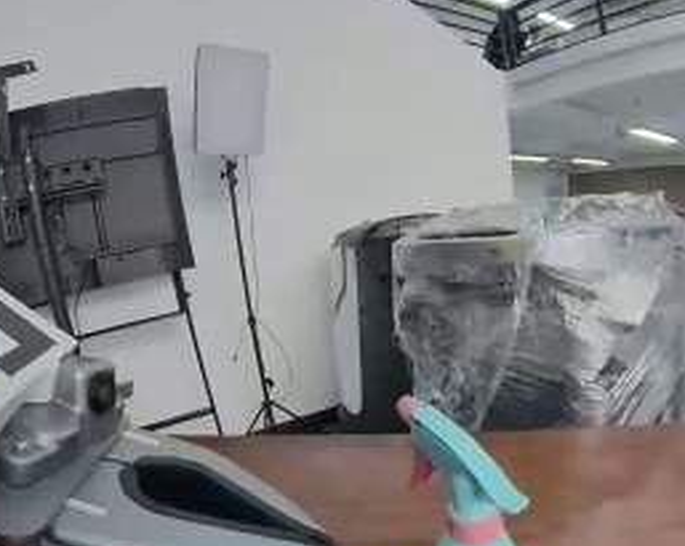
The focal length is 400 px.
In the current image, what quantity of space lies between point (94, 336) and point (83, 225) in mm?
402

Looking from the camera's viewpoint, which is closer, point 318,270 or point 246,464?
point 246,464

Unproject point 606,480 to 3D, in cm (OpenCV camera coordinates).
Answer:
(30.0, 22.6, 35.7)

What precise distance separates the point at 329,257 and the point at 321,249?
2.04 inches

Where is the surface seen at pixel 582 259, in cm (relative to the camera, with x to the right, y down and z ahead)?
(37.1, -3.4, 57.3)

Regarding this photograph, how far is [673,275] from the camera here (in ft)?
2.035

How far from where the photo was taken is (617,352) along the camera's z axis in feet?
1.912

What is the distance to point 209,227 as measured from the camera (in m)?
1.566

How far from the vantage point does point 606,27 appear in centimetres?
329.1

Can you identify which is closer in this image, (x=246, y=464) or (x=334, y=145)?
(x=246, y=464)

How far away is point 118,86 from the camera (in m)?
1.401

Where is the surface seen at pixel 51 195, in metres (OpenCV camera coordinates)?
(-0.914, -0.278, 1.187)

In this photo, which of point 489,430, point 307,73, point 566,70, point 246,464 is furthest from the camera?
point 566,70

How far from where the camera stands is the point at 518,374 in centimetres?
65.2

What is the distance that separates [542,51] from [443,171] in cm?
297.6

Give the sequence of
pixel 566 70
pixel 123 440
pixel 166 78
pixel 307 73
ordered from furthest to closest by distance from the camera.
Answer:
pixel 566 70 → pixel 307 73 → pixel 166 78 → pixel 123 440

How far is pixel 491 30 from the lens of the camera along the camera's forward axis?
4.273 m

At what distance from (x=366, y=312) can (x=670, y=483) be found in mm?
1203

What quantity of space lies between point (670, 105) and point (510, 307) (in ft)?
14.941

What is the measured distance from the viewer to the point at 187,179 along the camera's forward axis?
152.2 centimetres

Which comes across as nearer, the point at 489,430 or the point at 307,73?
the point at 489,430

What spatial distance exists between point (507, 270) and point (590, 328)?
0.575 ft

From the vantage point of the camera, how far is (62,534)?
0.091 metres
